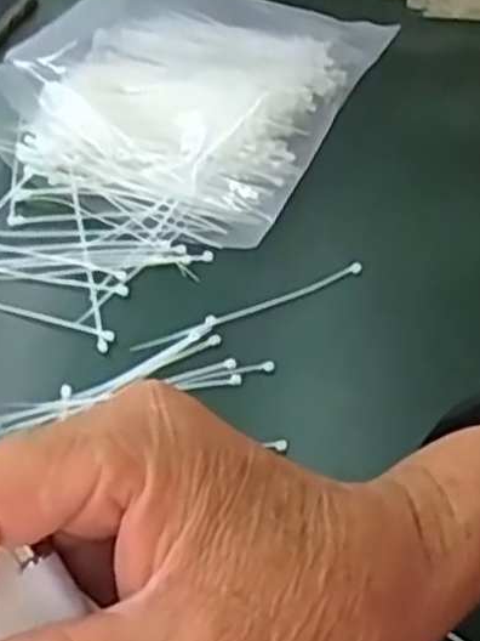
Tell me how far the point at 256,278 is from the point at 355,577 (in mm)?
244

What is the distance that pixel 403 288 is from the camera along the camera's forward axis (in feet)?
1.454

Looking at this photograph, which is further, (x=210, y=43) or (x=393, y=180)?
(x=210, y=43)

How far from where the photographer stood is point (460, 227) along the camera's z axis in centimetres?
46.2

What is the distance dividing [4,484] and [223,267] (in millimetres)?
259

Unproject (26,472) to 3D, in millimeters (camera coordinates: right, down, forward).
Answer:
(-46, 33, 202)

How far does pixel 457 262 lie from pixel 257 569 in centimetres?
27.9

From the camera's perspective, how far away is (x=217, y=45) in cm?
54.3

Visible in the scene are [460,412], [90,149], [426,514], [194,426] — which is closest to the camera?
[194,426]

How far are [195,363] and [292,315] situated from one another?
5.4 centimetres

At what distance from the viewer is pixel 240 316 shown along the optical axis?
433 millimetres

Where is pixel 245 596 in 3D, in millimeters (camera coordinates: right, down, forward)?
(1, 63, 207)

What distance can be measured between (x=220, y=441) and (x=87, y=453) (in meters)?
0.032

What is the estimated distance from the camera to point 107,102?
494 mm

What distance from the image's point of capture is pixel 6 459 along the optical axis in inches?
7.94

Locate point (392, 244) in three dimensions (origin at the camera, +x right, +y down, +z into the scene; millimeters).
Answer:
(77, -38, 454)

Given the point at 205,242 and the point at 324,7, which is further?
the point at 324,7

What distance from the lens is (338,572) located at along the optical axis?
215 millimetres

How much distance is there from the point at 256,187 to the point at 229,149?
0.026 metres

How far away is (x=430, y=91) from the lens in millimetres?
521

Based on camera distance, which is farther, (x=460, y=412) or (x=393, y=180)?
(x=393, y=180)

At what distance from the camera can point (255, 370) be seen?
0.412 meters

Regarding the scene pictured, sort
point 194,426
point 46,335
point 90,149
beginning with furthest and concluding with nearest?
point 90,149, point 46,335, point 194,426
